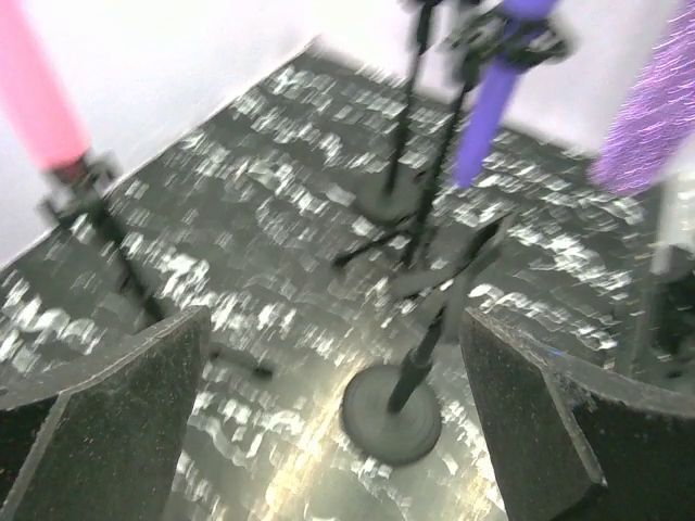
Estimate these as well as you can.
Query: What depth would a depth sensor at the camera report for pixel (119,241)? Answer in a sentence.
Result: Pixel (119,241) sits 28.8 centimeters from the camera.
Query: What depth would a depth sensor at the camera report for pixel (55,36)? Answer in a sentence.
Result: Pixel (55,36) sits 47.9 centimeters from the camera.
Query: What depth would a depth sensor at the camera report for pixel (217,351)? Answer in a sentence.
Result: Pixel (217,351) sits 49.3 centimeters from the camera.
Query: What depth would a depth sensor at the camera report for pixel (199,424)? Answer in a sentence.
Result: Pixel (199,424) sits 44.3 centimeters from the camera.
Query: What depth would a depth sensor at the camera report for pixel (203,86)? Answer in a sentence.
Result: Pixel (203,86) sits 72.2 centimeters from the camera.
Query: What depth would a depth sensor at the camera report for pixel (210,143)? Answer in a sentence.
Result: Pixel (210,143) sits 70.7 centimeters from the camera.
